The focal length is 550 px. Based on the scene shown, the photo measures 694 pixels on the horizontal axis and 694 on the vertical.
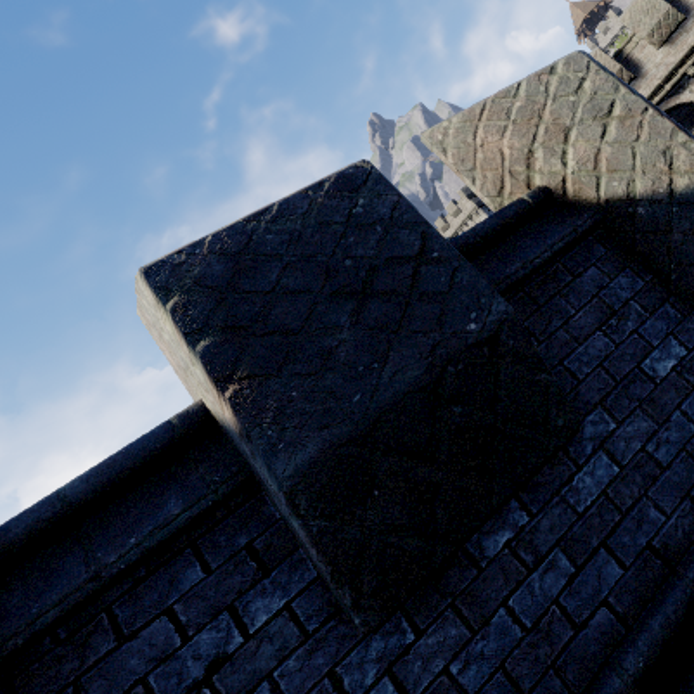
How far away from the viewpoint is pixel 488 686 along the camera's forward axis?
2.51 meters

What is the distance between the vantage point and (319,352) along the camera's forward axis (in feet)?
8.09

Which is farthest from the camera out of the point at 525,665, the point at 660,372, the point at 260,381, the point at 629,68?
the point at 629,68

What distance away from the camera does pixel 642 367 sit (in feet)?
10.4

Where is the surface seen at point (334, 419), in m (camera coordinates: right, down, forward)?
(-0.04, 0.28, 2.35)

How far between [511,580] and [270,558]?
110 cm

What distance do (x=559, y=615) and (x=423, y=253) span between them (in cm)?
177

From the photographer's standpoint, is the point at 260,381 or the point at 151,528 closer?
the point at 260,381

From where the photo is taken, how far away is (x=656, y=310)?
3.35 meters

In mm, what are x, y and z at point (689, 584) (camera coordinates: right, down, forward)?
(1623, 1094, 2673)

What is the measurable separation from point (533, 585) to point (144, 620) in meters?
1.68

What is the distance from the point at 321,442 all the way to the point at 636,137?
290cm

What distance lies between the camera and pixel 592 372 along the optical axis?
3132mm

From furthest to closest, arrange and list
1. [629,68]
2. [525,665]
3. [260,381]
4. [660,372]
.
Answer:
[629,68]
[660,372]
[525,665]
[260,381]

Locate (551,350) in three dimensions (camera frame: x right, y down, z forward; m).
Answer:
(1.19, 0.00, 3.17)

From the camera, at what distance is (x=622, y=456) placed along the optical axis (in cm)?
295

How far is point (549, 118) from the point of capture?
12.0 ft

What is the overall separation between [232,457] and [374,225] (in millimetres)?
1302

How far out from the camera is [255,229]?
270 centimetres

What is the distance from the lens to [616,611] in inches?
105

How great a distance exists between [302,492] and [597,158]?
2920 mm

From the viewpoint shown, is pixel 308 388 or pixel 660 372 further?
pixel 660 372

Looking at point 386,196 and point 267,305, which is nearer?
point 267,305
